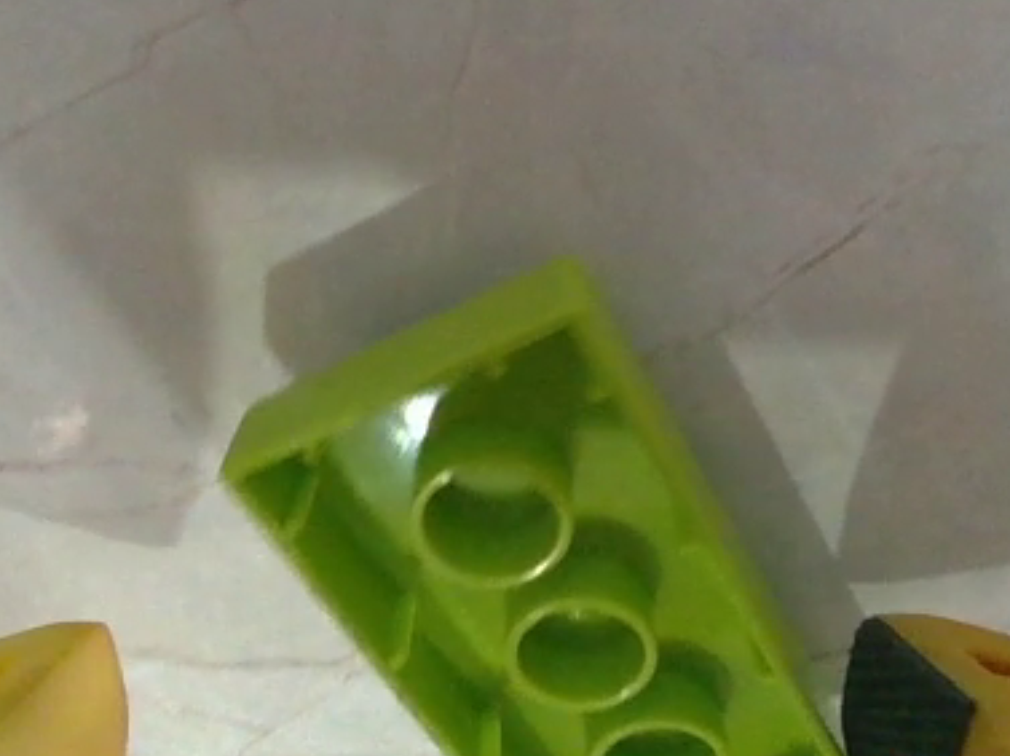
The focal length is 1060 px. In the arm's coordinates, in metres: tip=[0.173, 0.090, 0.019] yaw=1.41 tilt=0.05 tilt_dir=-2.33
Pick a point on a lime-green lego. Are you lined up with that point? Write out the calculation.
Lime-green lego: pixel (563, 599)
Going straight down, the gripper lands at: (487, 666)
Error right in the image ≈ 0.007 m
Error up in the image ≈ 0.009 m
Image right, in the arm's axes = (cos(yaw), sin(yaw)) = (cos(1.41), sin(1.41)) = (0.160, 0.987)
Image up, in the arm's axes = (-sin(yaw), cos(yaw)) = (-0.987, 0.160)
Move = error right · image right + error up · image up = 0.007 · (0.160, 0.987) + 0.009 · (-0.987, 0.160) = (-0.008, 0.008) m
New position = tip + move = (0.173, 0.090) + (-0.008, 0.008) = (0.165, 0.098) m
Distance to move = √((-0.008)² + 0.008²) = 0.011 m
Lined up (within 0.02 m)? 0.011 < 0.02, so yes
